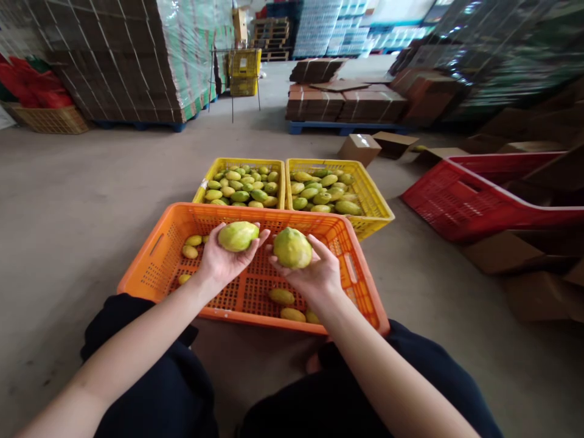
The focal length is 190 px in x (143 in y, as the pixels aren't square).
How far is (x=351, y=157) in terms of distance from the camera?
1.517m

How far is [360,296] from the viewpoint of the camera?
0.573 metres

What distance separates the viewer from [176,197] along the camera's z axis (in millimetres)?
1008

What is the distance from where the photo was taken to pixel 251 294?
2.369 ft

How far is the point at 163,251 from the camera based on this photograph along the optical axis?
55.2 centimetres

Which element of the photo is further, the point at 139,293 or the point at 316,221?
the point at 316,221

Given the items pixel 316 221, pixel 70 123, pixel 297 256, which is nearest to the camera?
pixel 297 256

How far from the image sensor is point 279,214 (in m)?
0.686

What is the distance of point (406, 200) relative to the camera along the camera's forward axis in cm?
143.9

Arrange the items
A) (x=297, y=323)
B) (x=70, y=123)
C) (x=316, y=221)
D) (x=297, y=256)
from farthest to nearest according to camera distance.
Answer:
(x=70, y=123), (x=316, y=221), (x=297, y=323), (x=297, y=256)

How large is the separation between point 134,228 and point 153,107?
1507mm

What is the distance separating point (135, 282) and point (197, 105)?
218.9 centimetres

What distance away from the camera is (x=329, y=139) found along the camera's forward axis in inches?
73.63

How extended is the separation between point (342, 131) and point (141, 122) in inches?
72.91

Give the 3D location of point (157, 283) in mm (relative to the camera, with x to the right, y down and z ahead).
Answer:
(-431, 291, 543)

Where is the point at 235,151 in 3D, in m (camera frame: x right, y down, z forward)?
(-0.434, -0.724, 1.483)

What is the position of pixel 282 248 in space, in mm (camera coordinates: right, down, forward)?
(-15, 60, 304)

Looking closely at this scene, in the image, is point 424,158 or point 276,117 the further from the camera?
point 276,117

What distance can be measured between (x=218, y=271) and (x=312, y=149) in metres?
1.688

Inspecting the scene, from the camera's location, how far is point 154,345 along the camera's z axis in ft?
0.679

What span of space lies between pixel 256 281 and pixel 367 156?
1.284 metres

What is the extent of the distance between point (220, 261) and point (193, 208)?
43.2 centimetres

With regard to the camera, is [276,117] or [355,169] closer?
[355,169]
